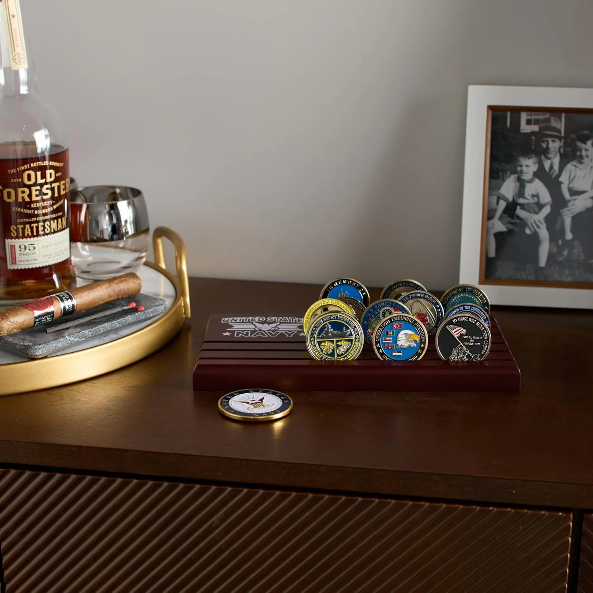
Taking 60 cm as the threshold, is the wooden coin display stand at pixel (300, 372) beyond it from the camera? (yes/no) yes
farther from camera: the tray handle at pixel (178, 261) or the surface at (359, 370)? The farther one is the tray handle at pixel (178, 261).
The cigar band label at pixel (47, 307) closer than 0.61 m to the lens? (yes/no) no
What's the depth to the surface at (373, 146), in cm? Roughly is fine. Looks like 113 cm.
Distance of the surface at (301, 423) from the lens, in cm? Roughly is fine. 88 cm, roughly.
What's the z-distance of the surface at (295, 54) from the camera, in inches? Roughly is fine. Its depth is about 44 in.
